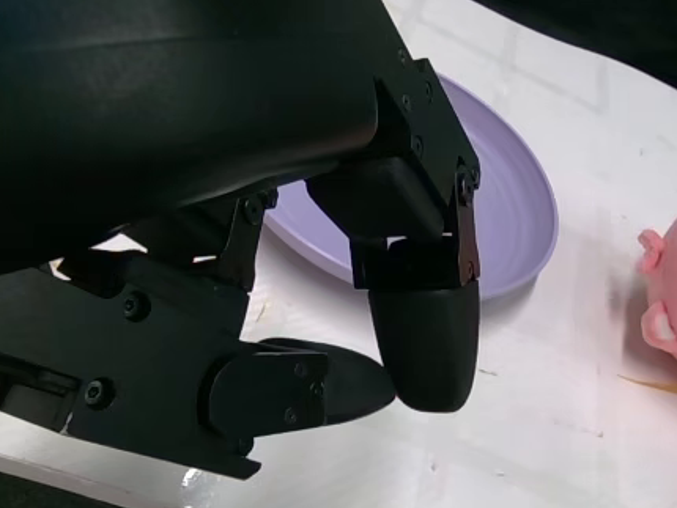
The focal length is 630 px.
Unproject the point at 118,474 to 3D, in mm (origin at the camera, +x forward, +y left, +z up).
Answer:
(221, 77, -78)

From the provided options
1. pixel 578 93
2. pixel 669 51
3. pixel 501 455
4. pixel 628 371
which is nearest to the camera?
pixel 501 455

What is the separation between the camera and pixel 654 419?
31.5cm

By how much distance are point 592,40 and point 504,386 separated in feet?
2.29

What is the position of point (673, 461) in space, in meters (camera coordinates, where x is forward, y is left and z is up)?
(0.301, -0.172, -0.107)

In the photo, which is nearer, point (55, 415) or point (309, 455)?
point (55, 415)

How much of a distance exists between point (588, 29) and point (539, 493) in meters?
0.74

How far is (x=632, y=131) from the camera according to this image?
0.51m

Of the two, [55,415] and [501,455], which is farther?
[501,455]

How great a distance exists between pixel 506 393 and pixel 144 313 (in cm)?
23.1

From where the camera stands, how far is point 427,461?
0.26 m

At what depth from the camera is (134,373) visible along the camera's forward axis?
96 millimetres

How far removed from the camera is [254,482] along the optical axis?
0.755 ft

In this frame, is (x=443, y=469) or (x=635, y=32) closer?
(x=443, y=469)

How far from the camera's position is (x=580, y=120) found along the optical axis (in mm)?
492

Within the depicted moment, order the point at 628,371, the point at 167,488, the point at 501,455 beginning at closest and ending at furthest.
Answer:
the point at 167,488, the point at 501,455, the point at 628,371

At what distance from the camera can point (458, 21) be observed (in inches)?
20.61

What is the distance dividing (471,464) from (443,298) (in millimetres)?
153

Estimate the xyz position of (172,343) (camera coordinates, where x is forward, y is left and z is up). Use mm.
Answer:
(101, 26, -14)

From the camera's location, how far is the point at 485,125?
370mm

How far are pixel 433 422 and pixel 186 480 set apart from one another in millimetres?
107

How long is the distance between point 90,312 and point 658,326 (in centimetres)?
29.9

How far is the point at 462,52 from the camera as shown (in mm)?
491
